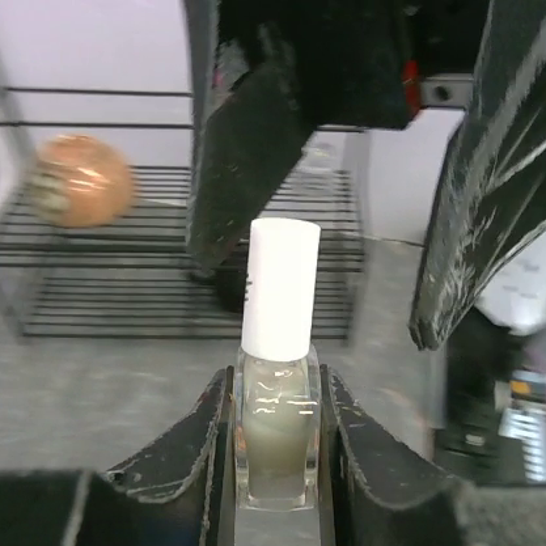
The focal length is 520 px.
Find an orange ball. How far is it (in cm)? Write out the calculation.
Pixel: (81, 178)
Endpoints: (29, 181), (134, 181)
Size in pixels = 134 - 29 = 105 px
True size ≈ 11.6 cm
Depth = focal length * true size / size in pixels = 520 * 11.6 / 105 = 57.4 cm
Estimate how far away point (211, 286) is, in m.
0.73
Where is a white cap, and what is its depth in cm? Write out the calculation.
Pixel: (280, 283)
Endpoints: (274, 360), (286, 218)
Size in pixels = sqrt((286 - 274)^2 + (360 - 218)^2) = 143 px
True size ≈ 3.2 cm
Depth = focal length * true size / size in pixels = 520 * 3.2 / 143 = 11.6 cm
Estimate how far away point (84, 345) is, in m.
0.67
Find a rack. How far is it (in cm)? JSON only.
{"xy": [169, 250], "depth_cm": 77.8}
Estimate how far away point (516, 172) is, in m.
0.12
